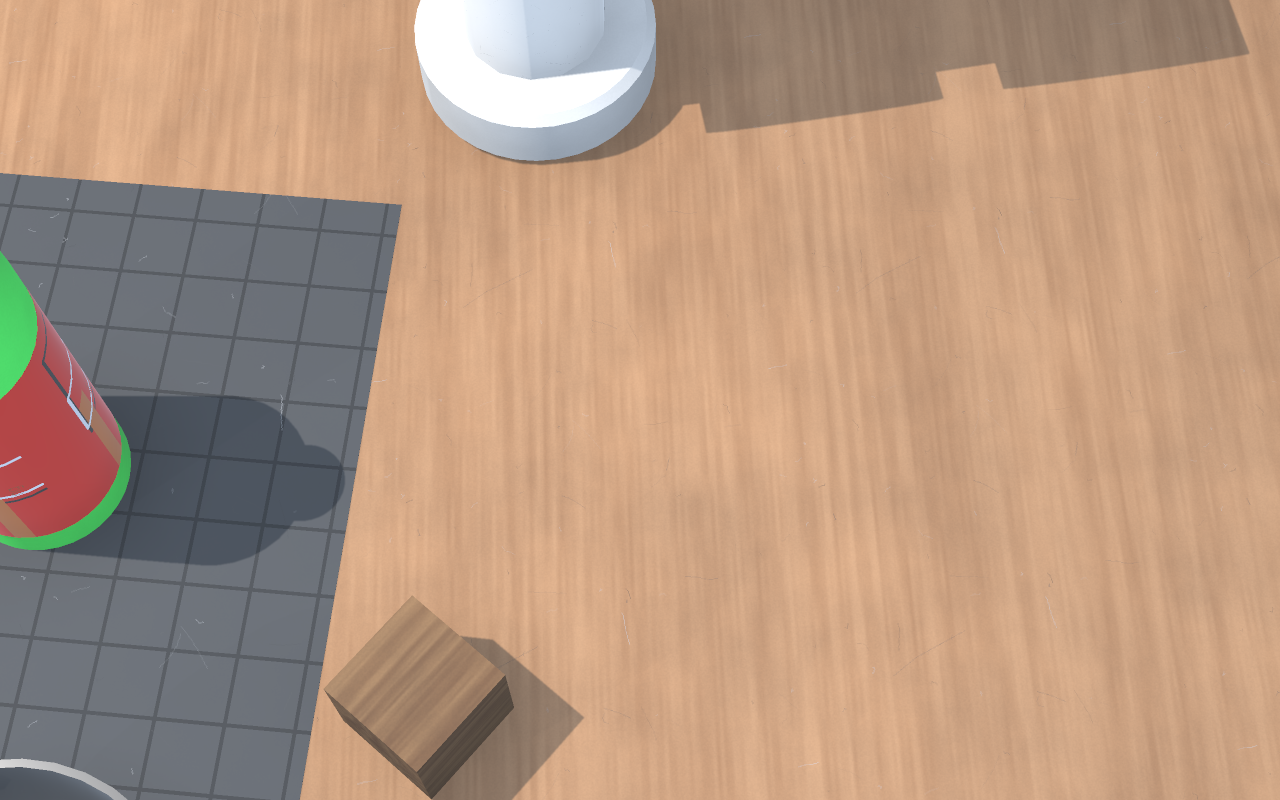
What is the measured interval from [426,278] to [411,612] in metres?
0.175

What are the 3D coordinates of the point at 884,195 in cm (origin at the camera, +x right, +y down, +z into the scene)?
(11.0, -9.2, 80.5)

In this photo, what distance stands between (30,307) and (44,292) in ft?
0.526

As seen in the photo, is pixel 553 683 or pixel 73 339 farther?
pixel 73 339

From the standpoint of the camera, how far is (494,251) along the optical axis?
2.607ft

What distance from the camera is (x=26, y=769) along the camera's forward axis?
0.646 m

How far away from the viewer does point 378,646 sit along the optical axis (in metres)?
0.671

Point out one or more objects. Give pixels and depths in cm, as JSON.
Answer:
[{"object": "block", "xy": [421, 696], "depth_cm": 66.3}]

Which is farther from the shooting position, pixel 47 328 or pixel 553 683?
pixel 553 683

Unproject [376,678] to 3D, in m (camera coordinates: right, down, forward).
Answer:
(-0.098, 0.104, 0.666)

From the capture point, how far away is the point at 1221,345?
0.773 meters

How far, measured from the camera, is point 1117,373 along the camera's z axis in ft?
2.520

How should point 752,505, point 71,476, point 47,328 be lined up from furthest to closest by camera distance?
point 752,505 > point 71,476 > point 47,328

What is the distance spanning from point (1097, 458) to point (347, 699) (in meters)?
0.325

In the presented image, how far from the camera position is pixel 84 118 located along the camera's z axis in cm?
82.5

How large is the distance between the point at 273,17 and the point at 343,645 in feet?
1.023

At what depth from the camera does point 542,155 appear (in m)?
0.805

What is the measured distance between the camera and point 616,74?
2.595ft
